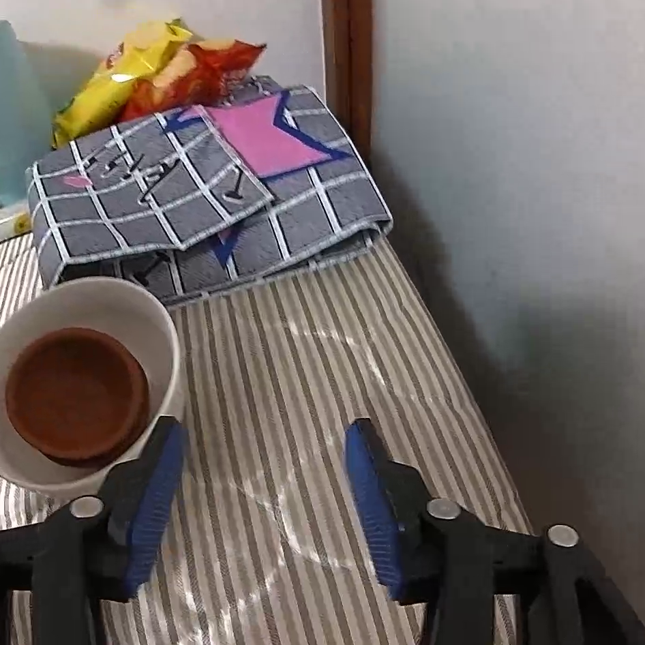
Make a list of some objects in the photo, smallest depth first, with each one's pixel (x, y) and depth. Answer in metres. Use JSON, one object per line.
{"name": "brown bowl", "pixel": [78, 396], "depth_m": 0.203}
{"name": "gray plaid cloth", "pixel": [164, 203], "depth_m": 0.298}
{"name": "red snack bag", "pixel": [202, 72], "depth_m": 0.325}
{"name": "yellow snack bag", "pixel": [147, 49], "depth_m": 0.342}

